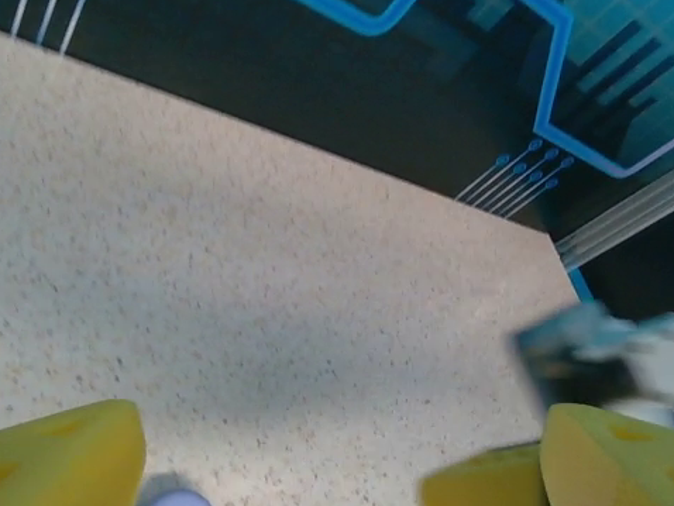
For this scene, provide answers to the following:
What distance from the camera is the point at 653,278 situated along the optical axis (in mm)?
809

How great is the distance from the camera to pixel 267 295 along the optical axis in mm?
453

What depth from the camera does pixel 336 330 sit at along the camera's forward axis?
479mm

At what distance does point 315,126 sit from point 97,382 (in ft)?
1.145

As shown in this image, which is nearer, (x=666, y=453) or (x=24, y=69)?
(x=666, y=453)

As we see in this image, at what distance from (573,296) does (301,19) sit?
577mm

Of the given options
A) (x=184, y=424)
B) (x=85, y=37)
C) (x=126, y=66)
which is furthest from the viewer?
(x=126, y=66)

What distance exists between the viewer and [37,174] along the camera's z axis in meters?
0.381

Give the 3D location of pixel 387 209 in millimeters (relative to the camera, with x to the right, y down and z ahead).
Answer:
(58, -51, 632)

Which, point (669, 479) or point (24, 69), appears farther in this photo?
point (24, 69)

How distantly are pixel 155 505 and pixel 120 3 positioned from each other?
1.208 feet

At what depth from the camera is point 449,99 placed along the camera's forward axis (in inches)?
23.17

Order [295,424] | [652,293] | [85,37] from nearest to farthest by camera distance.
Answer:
1. [295,424]
2. [85,37]
3. [652,293]

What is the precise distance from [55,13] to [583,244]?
0.787 m

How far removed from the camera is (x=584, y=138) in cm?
69.0

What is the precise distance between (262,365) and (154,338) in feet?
0.275

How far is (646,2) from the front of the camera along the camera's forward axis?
0.528 m

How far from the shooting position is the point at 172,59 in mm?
481

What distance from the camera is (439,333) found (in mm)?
566

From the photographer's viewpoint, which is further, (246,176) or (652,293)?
(652,293)

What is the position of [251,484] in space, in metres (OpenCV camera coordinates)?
(-0.055, 0.149, 0.360)

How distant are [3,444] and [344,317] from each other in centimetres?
42.5

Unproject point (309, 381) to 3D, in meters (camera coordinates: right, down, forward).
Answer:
(-0.021, 0.100, 0.432)
